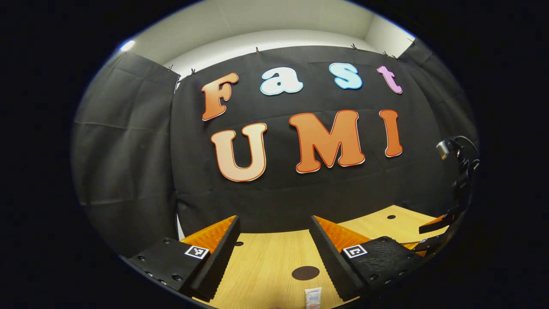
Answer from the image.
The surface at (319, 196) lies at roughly 685 mm from the camera.
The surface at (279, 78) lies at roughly 738 mm from the camera.
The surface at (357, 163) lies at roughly 642 mm from the camera.
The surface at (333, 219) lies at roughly 673 mm from the camera.
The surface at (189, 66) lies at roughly 950 mm from the camera.
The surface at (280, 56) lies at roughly 756 mm from the camera.
